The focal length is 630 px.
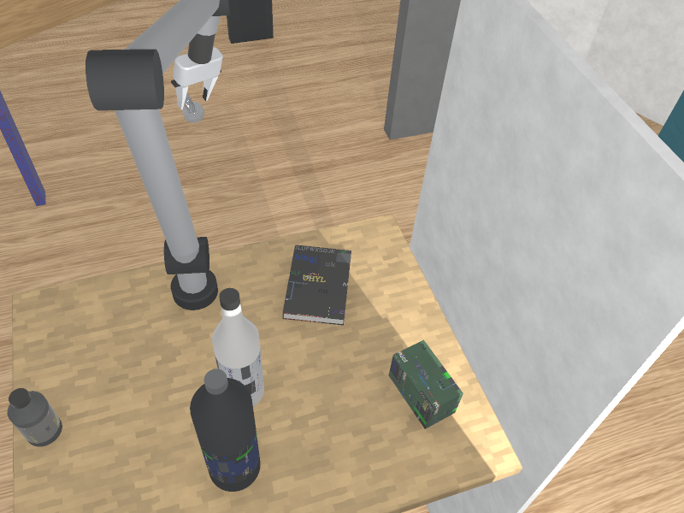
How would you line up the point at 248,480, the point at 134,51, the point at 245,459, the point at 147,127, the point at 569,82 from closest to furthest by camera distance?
the point at 134,51, the point at 147,127, the point at 569,82, the point at 245,459, the point at 248,480

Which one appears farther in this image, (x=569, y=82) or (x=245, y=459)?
(x=245, y=459)

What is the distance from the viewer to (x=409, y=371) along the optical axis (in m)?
1.116

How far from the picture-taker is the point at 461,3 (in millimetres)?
1095

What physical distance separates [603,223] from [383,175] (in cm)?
209.6

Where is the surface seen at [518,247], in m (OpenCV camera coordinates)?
(0.307, -0.016, 1.088)

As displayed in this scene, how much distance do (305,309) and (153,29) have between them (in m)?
0.608

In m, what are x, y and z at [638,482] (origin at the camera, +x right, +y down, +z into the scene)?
(0.974, 0.744, 2.056)

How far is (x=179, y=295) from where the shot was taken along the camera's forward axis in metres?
1.248

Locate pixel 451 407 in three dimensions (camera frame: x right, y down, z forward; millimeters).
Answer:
(195, 269, 1116)

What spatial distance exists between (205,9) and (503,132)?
1.784ft

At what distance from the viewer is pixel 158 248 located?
257.7cm

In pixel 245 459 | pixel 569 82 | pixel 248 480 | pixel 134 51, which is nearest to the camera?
pixel 134 51

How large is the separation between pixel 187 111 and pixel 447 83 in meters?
0.603

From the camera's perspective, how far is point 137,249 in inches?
101.12

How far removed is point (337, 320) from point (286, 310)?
10.3 centimetres

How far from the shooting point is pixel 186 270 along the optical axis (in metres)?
1.182

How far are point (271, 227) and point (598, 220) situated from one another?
193.3 cm

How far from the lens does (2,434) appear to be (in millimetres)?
2049

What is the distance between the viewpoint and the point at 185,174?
2.857 m

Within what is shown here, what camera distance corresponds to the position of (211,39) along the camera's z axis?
1252mm

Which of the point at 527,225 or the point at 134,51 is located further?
the point at 527,225

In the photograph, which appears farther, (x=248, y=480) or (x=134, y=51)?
(x=248, y=480)
